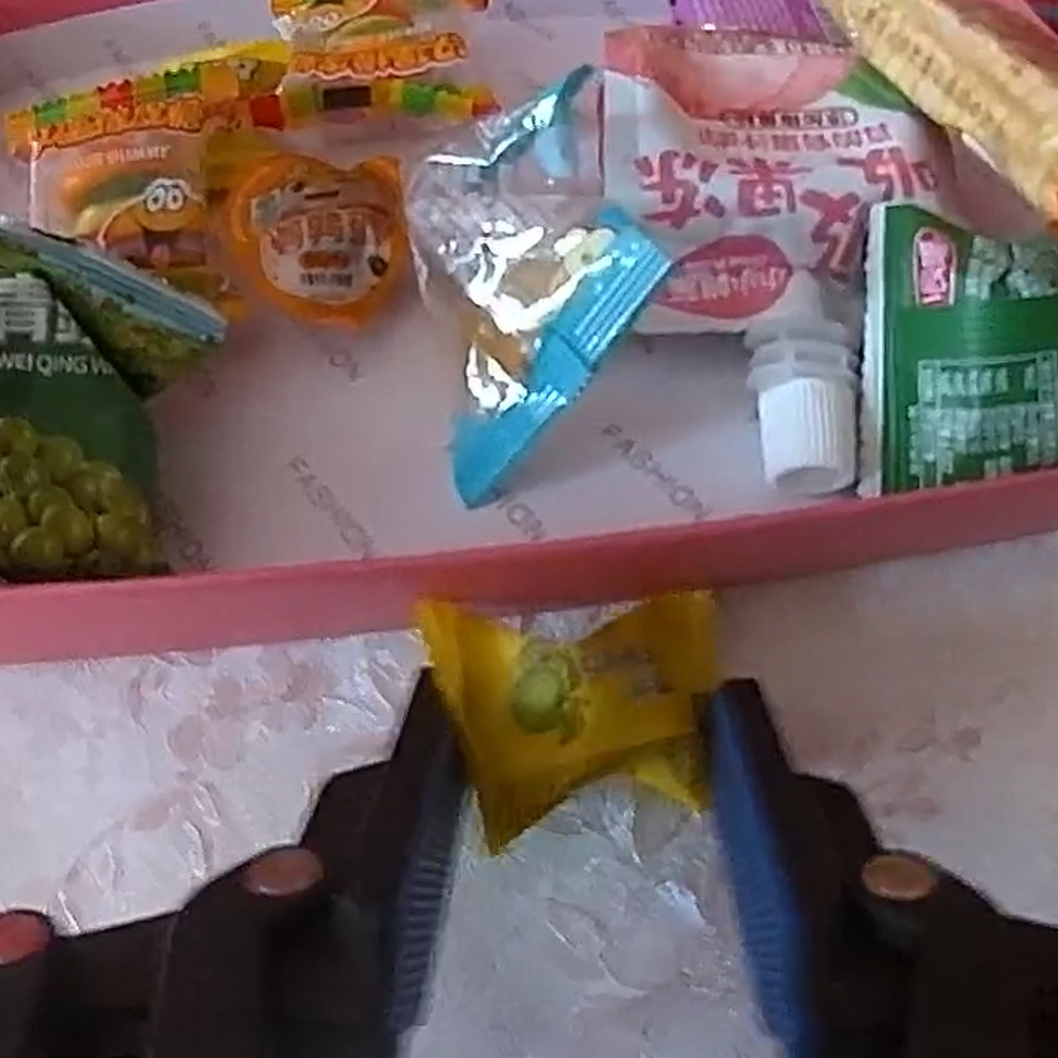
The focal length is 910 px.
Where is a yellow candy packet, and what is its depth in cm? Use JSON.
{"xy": [546, 715], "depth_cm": 10.5}
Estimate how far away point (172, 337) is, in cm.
13.0
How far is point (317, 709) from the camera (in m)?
0.124
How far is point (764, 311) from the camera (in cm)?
15.0
